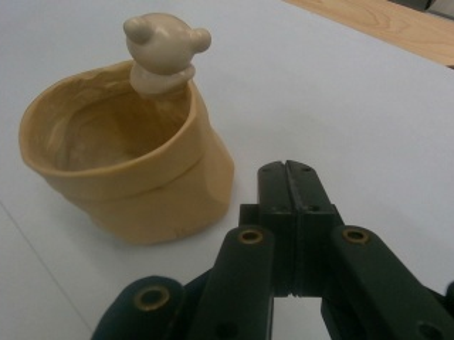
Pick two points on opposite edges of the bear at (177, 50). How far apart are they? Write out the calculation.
Actual size ≈ 3.2 cm
Opposite edges: (131, 56), (208, 47)
Apparent size = sqrt((208 - 131)^2 + (56 - 47)^2) = 78 px
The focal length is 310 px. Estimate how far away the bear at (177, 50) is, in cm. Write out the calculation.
Depth = focal length * actual size / apparent size = 310 * 3.2 / 78 = 12.7 cm
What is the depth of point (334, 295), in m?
0.072
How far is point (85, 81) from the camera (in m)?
0.147
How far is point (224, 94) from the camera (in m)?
0.244
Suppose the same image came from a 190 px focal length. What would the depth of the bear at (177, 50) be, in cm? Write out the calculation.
Depth = focal length * actual size / apparent size = 190 * 3.2 / 78 = 7.8 cm
